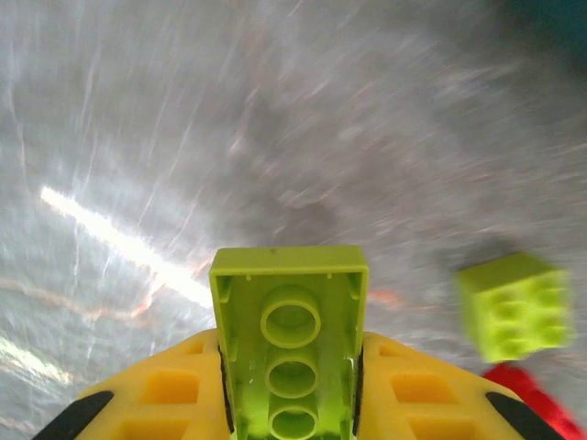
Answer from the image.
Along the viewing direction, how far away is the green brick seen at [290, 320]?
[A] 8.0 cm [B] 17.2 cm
A
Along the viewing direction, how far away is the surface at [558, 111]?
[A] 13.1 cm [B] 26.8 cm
A
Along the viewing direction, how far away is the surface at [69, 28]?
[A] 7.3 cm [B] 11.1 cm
B
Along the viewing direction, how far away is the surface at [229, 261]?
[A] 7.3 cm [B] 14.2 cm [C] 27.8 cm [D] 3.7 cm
A
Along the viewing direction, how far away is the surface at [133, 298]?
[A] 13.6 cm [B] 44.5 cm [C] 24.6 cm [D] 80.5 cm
A
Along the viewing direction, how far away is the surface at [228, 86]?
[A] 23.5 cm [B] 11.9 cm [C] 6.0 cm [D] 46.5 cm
B
